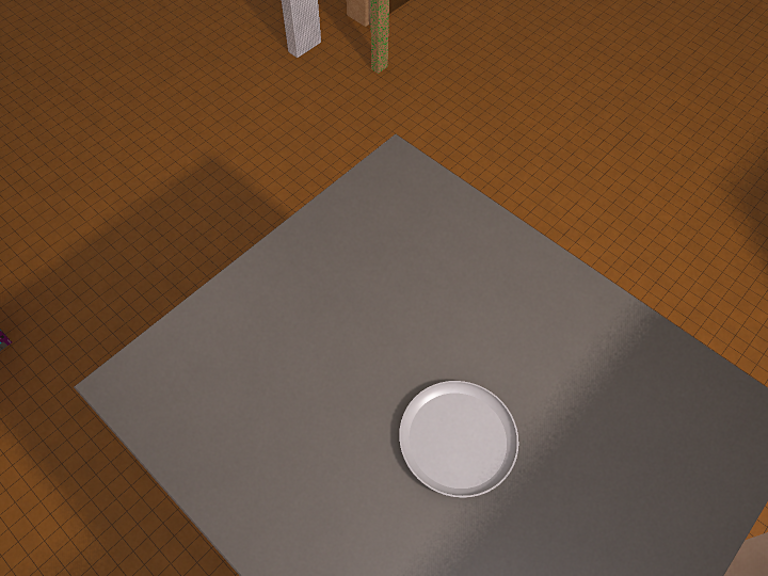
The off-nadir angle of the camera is 31°.
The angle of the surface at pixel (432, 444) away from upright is 90°.
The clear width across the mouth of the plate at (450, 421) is 16.5 centimetres.
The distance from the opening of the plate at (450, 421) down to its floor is 1.2 centimetres.
